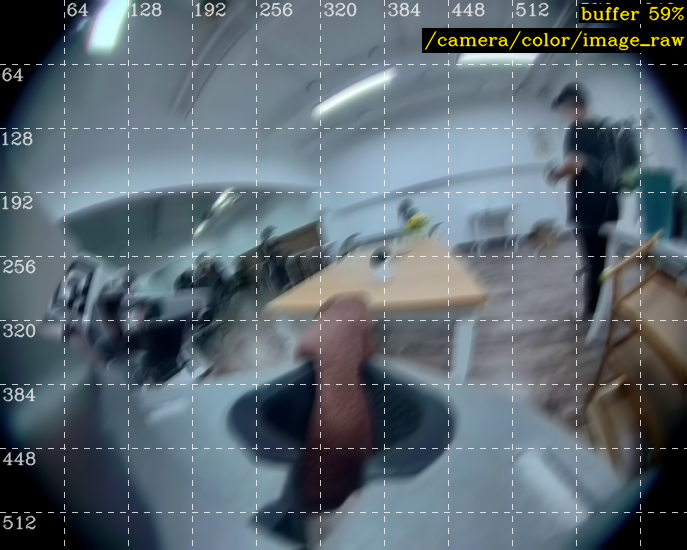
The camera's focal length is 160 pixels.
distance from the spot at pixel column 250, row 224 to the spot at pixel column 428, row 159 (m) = 5.6
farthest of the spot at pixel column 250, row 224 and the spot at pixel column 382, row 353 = spot at pixel column 250, row 224
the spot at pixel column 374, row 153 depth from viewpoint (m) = 2.9
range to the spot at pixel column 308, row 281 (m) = 0.9
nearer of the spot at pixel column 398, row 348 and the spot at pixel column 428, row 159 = spot at pixel column 398, row 348
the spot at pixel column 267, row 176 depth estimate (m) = 2.4
